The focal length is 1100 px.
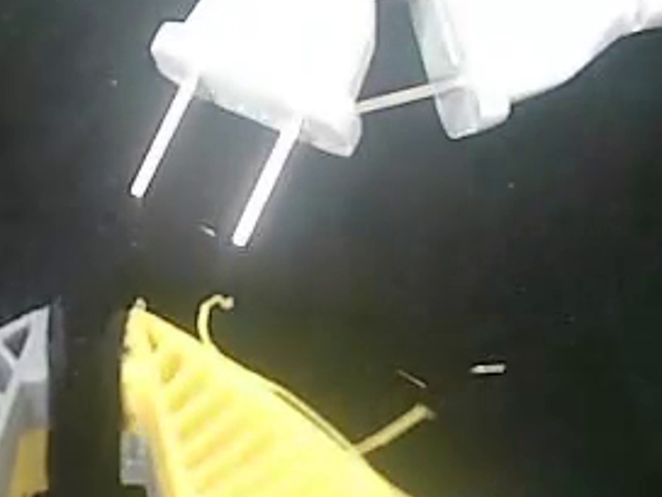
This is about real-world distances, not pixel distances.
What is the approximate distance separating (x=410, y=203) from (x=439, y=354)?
0.75 inches

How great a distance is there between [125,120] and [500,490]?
0.07 metres

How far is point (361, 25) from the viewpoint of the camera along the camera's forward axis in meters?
0.12

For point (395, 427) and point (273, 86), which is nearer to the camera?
point (273, 86)

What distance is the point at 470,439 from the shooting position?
0.14 m

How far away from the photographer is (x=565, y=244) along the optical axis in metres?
0.14

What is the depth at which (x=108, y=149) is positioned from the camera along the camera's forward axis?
133 millimetres

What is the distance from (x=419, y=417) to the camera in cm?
14.1

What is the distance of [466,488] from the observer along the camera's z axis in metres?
0.14

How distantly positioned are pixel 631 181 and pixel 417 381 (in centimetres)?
3.7

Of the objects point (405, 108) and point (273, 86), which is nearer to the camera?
point (273, 86)

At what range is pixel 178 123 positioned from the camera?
135 millimetres

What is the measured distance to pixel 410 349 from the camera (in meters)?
0.14

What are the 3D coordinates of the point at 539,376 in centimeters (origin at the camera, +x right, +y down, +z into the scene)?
(2.5, 1.6, 14.4)

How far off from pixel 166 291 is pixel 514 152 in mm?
47

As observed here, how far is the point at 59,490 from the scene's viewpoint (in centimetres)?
13.2

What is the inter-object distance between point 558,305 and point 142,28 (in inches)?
2.45

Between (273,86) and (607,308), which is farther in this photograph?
(607,308)

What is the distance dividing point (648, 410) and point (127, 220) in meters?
0.07

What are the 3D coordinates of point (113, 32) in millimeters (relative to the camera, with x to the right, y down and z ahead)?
(-27, -26, 133)

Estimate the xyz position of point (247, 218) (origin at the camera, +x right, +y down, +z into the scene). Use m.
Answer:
(-0.010, -0.004, 0.136)
